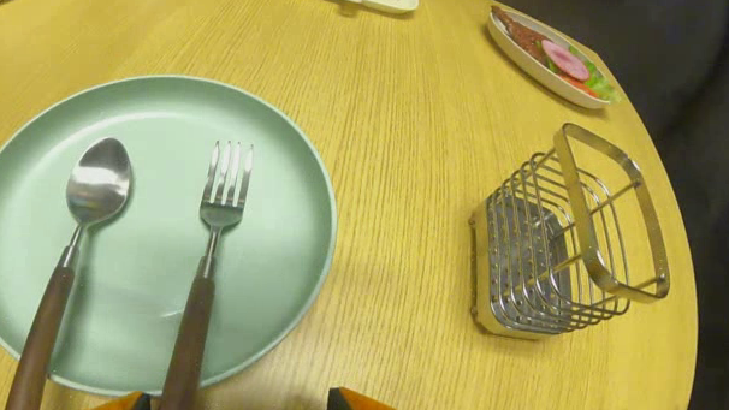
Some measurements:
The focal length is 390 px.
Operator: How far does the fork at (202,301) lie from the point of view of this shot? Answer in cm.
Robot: About 16.0 cm.
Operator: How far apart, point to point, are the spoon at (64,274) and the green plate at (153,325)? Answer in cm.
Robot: About 5.3 cm.
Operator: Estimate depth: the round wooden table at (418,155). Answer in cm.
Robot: About 28.7 cm.
